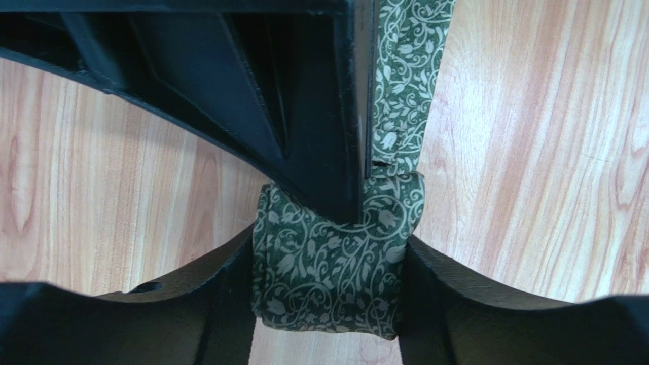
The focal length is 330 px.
- real distance point x=445, y=100 to point x=217, y=177: 112 mm
- point x=217, y=177 distance from lens: 157 mm
- point x=393, y=77 to point x=91, y=345 dist: 125 mm
- true distance point x=404, y=339 to point x=419, y=119: 83 mm
- camera-to-point x=502, y=86 distance: 146 mm
